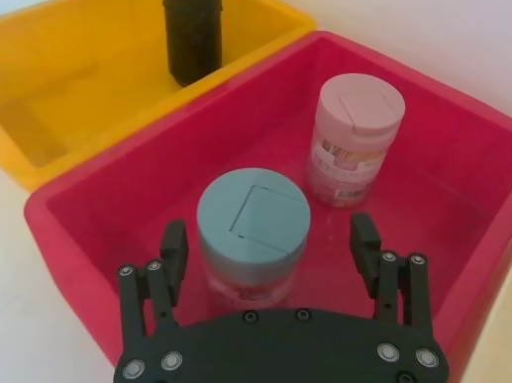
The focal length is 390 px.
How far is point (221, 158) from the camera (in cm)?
27.6
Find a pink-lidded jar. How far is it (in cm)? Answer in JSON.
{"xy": [354, 138], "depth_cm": 21.3}
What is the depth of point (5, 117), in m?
0.310
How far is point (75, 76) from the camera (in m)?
0.346
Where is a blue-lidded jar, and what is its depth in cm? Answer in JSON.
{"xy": [254, 232], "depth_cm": 16.0}
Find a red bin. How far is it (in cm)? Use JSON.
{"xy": [442, 195], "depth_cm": 27.2}
